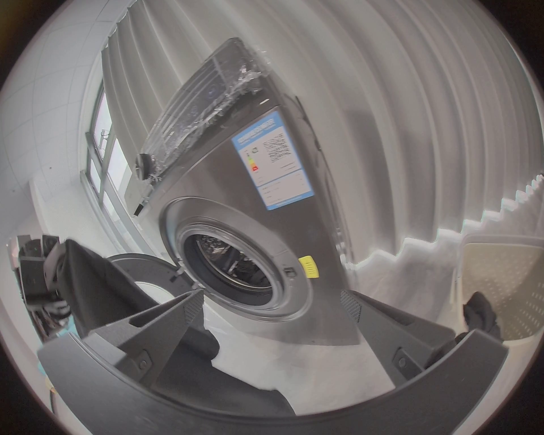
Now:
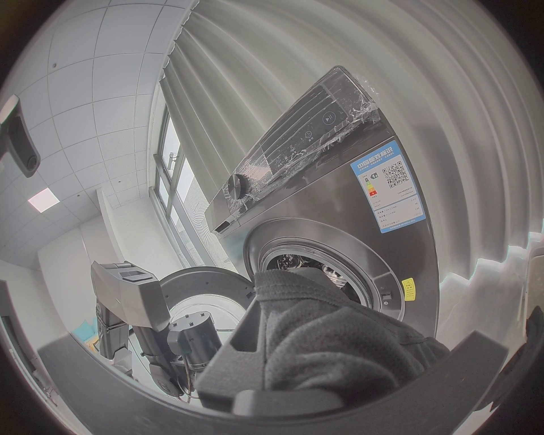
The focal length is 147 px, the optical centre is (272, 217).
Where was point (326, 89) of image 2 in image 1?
[215, 62]
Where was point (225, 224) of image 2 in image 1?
[140, 207]
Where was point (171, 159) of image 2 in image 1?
[102, 137]
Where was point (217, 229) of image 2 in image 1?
[135, 213]
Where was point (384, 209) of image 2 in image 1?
[268, 185]
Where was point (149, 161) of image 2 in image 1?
[80, 141]
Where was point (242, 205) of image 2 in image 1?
[149, 186]
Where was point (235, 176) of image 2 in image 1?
[140, 155]
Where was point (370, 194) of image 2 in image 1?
[252, 169]
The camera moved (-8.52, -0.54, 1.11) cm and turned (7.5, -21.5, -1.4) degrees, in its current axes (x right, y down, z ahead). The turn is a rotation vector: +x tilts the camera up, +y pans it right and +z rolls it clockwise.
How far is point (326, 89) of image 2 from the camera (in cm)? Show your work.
Same point in image 1: (215, 62)
Lens distortion: too large to triangulate
Depth ≈ 15.2 cm
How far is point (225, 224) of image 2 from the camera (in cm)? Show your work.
Same point in image 1: (140, 207)
Lens distortion: too large to triangulate
Depth ≈ 44.1 cm
